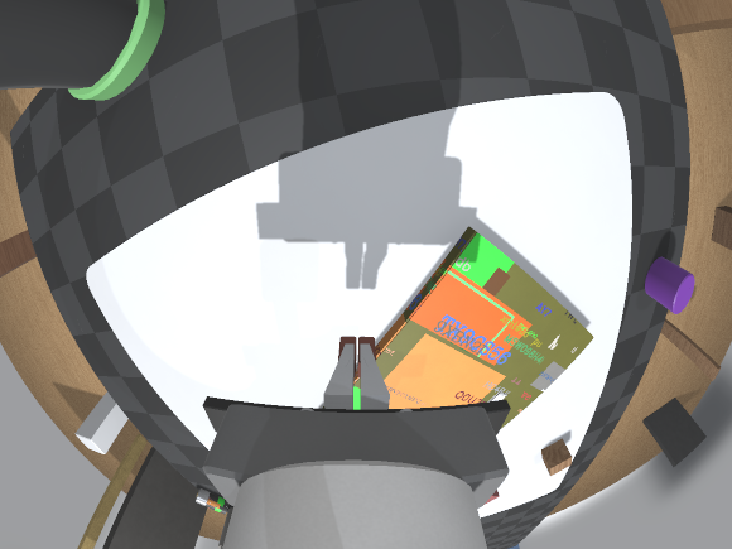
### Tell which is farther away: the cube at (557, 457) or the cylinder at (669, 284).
The cube

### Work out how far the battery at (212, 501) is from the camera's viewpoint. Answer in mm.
294 millimeters

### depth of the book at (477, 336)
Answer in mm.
173 millimeters

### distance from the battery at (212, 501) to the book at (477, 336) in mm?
442 millimeters

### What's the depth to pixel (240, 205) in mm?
150 millimeters

